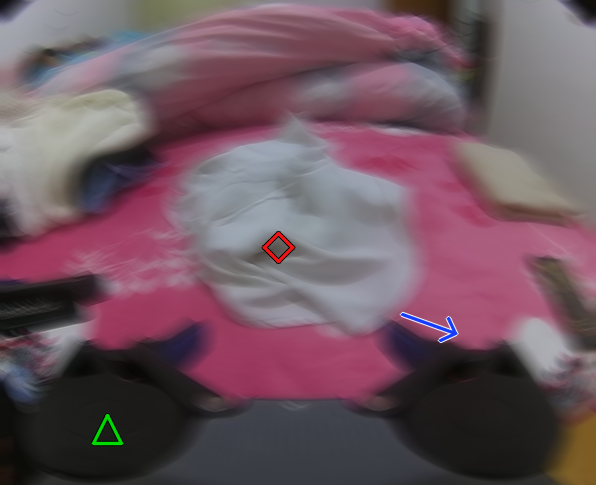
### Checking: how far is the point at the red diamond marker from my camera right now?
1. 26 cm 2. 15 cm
1. 26 cm

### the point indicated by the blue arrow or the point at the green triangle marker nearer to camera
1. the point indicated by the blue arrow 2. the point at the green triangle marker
2. the point at the green triangle marker

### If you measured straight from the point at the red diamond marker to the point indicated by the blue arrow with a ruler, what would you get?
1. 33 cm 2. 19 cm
2. 19 cm

